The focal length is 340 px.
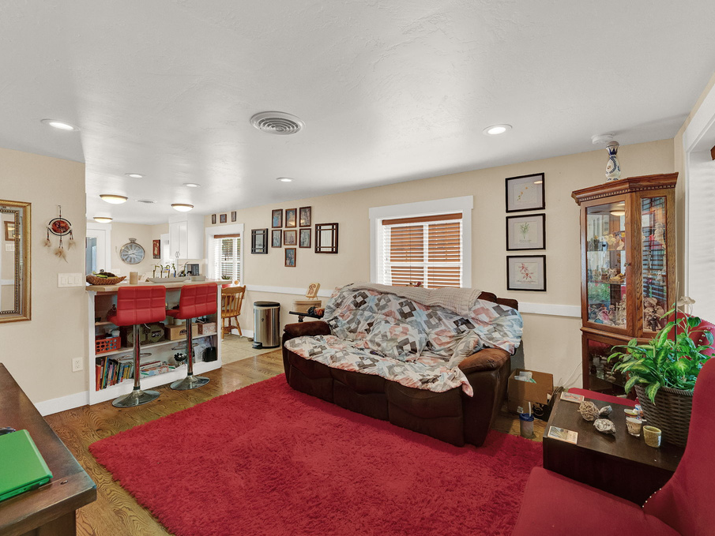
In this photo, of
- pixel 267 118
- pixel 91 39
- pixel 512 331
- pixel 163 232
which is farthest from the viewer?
pixel 163 232

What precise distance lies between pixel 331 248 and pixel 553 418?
144 inches

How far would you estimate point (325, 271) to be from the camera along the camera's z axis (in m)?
5.01

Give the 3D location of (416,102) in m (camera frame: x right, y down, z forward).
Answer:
(0.36, -1.01, 2.09)

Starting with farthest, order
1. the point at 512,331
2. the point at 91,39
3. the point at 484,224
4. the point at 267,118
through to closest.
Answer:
the point at 484,224 → the point at 512,331 → the point at 267,118 → the point at 91,39

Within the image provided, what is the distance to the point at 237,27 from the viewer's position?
1.43 meters

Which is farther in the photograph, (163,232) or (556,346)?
(163,232)

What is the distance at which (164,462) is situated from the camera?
89.1 inches

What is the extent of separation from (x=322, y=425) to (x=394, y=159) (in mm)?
2418

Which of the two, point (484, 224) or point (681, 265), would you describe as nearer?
point (681, 265)

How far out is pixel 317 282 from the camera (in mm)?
5082

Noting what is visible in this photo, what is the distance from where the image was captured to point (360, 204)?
4.57 metres

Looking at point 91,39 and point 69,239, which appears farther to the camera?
point 69,239

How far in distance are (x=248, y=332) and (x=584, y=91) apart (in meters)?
5.71

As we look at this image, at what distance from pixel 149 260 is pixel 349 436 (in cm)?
841

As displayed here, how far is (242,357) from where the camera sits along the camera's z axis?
4752 mm

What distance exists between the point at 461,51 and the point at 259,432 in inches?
109

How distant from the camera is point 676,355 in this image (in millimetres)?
1339

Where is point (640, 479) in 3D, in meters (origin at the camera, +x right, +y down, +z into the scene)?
(1.04, 0.78, 1.25)

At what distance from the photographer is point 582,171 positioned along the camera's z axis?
9.88 ft

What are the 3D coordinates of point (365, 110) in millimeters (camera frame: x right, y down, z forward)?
(53, -1013, 2213)

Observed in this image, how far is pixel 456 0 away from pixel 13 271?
12.4 ft

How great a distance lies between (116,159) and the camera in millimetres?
3224
